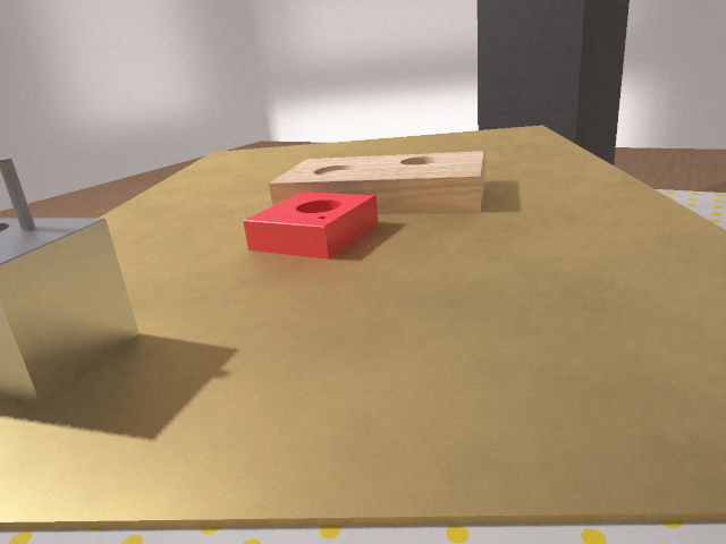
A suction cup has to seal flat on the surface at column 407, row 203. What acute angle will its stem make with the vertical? 90 degrees
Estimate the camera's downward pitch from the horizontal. 23 degrees
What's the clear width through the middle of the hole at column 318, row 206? 2.9 centimeters
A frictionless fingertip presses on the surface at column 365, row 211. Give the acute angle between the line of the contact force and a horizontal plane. 0 degrees
